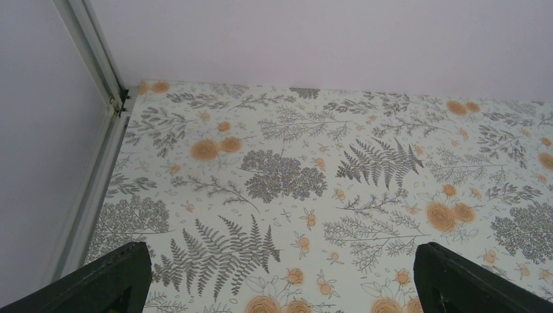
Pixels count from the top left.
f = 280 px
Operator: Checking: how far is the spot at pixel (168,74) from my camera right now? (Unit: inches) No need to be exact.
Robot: 20 inches.
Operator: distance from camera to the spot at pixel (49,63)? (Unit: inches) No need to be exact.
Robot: 14 inches.
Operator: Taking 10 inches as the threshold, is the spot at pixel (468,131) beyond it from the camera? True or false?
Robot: True.
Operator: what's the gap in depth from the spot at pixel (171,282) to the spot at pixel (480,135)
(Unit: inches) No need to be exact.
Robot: 8 inches.
